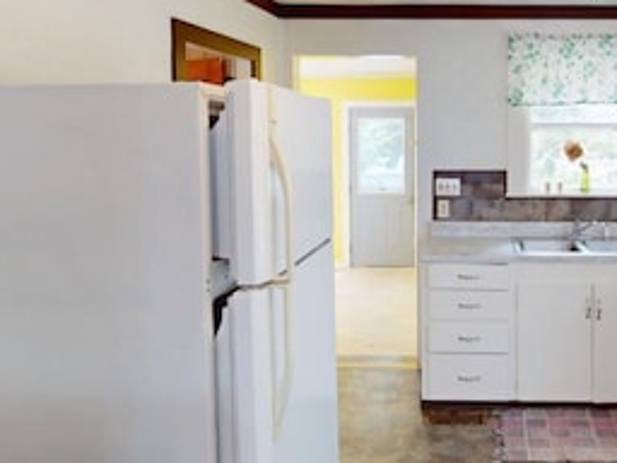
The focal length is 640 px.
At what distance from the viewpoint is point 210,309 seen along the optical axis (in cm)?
162

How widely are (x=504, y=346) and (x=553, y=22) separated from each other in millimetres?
1963

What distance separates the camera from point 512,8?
3.63 m

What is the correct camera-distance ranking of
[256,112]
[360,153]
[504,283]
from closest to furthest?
[256,112] < [504,283] < [360,153]

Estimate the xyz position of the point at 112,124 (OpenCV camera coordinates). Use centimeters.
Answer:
(-41, -25, 160)

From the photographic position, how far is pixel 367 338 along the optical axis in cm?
494

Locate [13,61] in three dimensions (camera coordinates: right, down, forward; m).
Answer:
(-0.79, -0.49, 2.07)

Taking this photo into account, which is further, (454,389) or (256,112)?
(454,389)

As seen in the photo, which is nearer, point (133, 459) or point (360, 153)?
point (133, 459)

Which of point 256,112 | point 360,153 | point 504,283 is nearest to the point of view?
point 256,112

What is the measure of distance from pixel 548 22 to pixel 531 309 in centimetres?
175

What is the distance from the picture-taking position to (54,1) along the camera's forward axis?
2.21 meters

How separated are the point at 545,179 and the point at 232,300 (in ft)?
9.16

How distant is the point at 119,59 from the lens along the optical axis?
2550 mm

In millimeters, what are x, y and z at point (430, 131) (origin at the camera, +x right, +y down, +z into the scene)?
(765, -621, 3888)

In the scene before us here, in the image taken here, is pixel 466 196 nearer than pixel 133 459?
No

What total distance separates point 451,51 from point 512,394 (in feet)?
6.72

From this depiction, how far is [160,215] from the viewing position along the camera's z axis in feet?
5.22

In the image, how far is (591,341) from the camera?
3.26m

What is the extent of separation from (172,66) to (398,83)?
4727 mm

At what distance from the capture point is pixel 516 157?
3.78 m

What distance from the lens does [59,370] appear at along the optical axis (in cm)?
174

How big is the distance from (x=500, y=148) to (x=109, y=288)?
2746 mm
